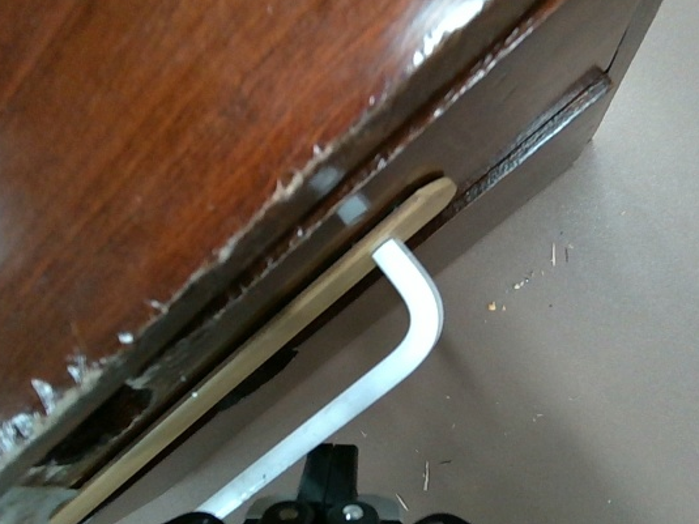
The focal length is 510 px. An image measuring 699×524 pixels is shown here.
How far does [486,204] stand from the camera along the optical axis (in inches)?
7.65

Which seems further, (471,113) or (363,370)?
(363,370)

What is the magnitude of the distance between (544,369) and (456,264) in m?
0.072

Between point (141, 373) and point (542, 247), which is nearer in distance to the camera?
point (141, 373)

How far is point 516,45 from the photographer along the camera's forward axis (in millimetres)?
84

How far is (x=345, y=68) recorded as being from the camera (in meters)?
0.082

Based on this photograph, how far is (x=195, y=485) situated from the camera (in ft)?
1.081

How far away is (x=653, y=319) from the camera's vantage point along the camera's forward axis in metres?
0.247

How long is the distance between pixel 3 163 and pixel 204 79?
1.93 inches

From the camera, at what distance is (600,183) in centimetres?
25.7

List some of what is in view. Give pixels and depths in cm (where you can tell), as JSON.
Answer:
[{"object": "drawer", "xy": [269, 344], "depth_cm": 14.0}, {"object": "white U-shaped handle", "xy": [386, 371]}]

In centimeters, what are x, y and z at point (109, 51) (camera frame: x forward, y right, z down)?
(9.7, -4.5, -3.9)

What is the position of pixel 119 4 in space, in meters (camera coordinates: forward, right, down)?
(0.096, -0.042, -0.047)

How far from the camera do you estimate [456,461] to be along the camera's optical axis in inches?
10.86

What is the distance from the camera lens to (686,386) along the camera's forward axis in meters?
0.242

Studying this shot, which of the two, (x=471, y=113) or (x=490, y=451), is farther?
(x=490, y=451)

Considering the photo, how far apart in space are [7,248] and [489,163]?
0.121 metres

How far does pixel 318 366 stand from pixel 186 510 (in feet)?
0.458
